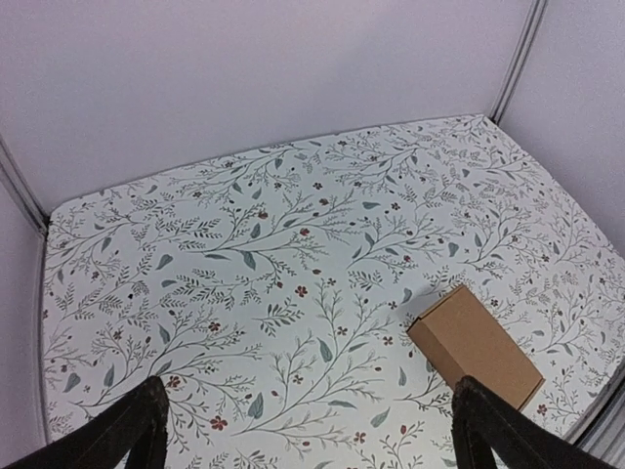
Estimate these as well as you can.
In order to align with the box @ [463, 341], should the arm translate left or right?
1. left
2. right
2
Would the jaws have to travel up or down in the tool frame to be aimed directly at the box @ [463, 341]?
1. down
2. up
1
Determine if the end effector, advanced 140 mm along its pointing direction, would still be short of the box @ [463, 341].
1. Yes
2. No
1
